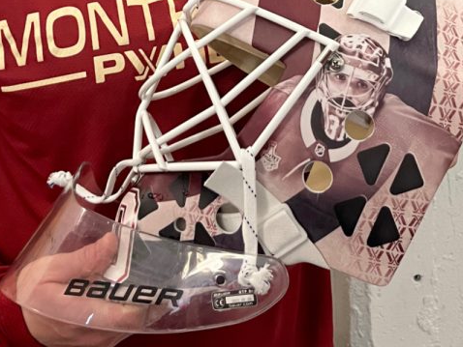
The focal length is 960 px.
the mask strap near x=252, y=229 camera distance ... 28.3 inches
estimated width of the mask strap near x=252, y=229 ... 0.4 inches
